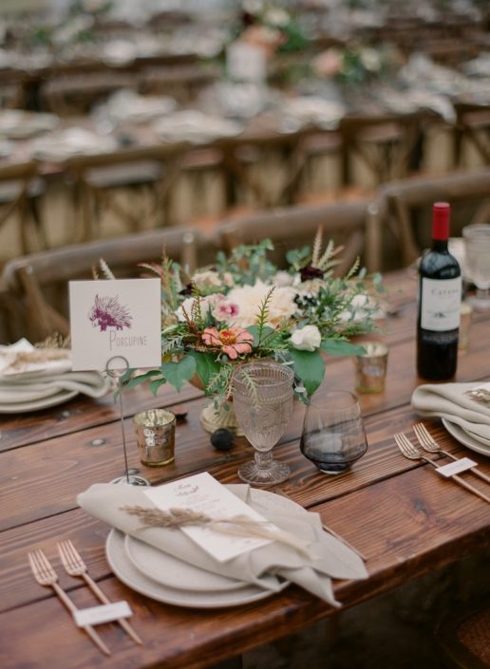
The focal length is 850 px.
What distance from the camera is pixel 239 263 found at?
177cm

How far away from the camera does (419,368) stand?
1673mm

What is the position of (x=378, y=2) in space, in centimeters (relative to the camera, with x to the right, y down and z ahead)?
(191, -476, 1225)

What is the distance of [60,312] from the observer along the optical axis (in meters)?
2.43

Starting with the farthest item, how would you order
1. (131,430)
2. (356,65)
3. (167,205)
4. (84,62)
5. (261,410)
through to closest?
(84,62)
(356,65)
(167,205)
(131,430)
(261,410)

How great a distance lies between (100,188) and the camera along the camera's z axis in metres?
3.91

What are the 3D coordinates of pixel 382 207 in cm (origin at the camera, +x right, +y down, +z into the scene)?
(42, -39, 259)

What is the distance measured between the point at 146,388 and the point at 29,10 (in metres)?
11.9

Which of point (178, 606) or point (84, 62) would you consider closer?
point (178, 606)

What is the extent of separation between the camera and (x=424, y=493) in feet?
4.15

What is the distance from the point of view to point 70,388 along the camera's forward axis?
163 cm

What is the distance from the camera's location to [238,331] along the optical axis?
1348 mm

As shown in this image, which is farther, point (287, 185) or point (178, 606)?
point (287, 185)

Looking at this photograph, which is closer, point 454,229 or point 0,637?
point 0,637

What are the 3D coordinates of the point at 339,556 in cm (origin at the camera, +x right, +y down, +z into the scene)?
(12, 28, 109)

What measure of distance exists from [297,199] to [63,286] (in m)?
2.26

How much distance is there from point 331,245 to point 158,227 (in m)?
2.59

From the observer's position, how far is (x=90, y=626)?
1.01m

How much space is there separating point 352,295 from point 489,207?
155cm

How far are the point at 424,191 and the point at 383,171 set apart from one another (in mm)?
2158

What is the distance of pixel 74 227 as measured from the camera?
4160mm

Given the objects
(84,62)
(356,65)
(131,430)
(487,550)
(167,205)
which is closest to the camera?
(131,430)

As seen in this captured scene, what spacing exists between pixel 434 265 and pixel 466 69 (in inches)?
204
